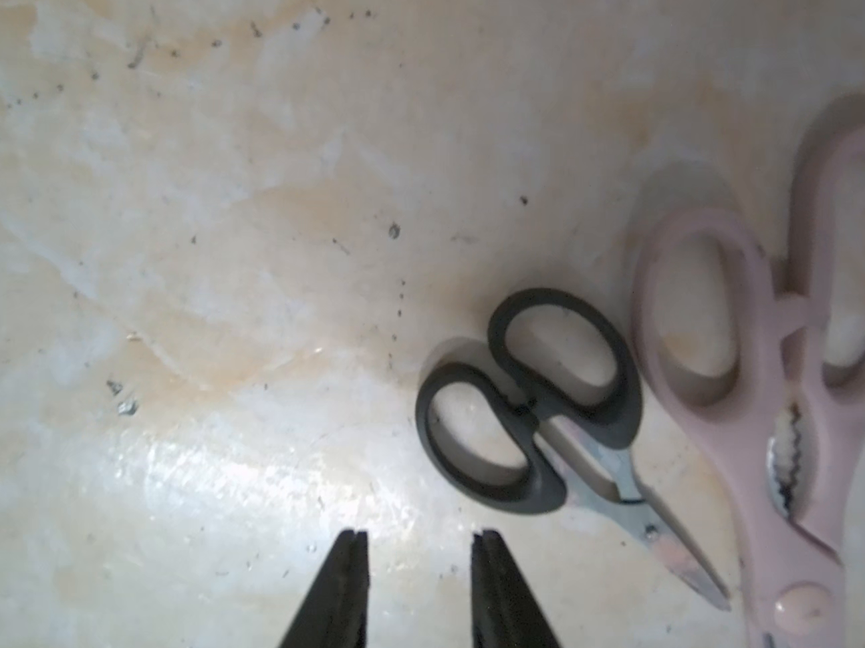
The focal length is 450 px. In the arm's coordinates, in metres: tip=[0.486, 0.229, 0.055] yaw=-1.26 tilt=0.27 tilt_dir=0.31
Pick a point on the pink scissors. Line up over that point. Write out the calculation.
Pink scissors: at (830, 477)
Going straight down, the gripper lands at: (403, 462)
Offset right in the image ≈ 0.118 m
Offset up in the image ≈ 0.001 m
Image right, in the arm's axes = (cos(yaw), sin(yaw)) = (cos(-1.26), sin(-1.26)) = (0.306, -0.952)
Image up, in the arm's axes = (-sin(yaw), cos(yaw)) = (0.952, 0.306)
Move = offset right × image right + offset up × image up = 0.118 × (0.306, -0.952) + 0.001 × (0.952, 0.306) = (0.037, -0.112) m
New position = tip + move = (0.486, 0.229) + (0.037, -0.112) = (0.523, 0.117) m
Length of the move = √(0.037² + (-0.112)²) = 0.118 m
Lined up already (within 0.02 m)? 0.118 ≥ 0.02, so no
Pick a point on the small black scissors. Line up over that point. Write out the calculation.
Small black scissors: at (535, 408)
Going straight down, the gripper lands at: (403, 462)
Offset right in the image ≈ 0.036 m
Offset up in the image ≈ 0.018 m
Image right, in the arm's axes = (cos(yaw), sin(yaw)) = (cos(-1.26), sin(-1.26)) = (0.306, -0.952)
Image up, in the arm's axes = (-sin(yaw), cos(yaw)) = (0.952, 0.306)
Move = offset right × image right + offset up × image up = 0.036 × (0.306, -0.952) + 0.018 × (0.952, 0.306) = (0.028, -0.029) m
New position = tip + move = (0.486, 0.229) + (0.028, -0.029) = (0.514, 0.200) m
Length of the move = √(0.028² + (-0.029)²) = 0.040 m
Lined up already (within 0.02 m)? 0.040 ≥ 0.02, so no
